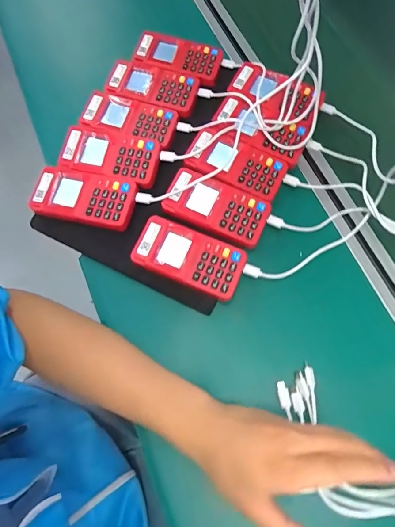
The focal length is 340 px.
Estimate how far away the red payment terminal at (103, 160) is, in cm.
42.1
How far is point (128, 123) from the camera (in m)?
0.428
